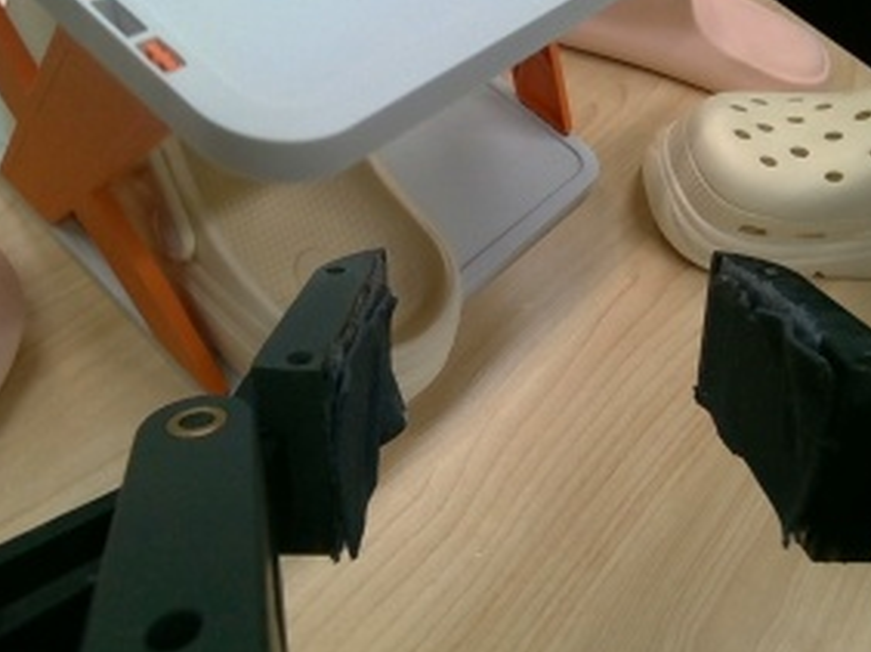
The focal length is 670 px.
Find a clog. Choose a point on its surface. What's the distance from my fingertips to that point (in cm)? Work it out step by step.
Where the fingertips would meet: at (541, 305), depth: about 11.2 cm
Clog: at (838, 183), depth: about 33.5 cm
Ahead = object depth - fingertip depth = 33.5 - 11.2 = 22.3 cm
Right of the fingertips: about 16.9 cm
Down from the fingertips: about -5.7 cm
Distance = sqrt(ahead^2 + right^2 + down^2) = sqrt(22.3^2 + 16.9^2 + (-5.7)^2) = 28.6 cm
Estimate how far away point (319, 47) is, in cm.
14.3
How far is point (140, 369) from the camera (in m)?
0.268
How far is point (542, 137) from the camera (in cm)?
38.0
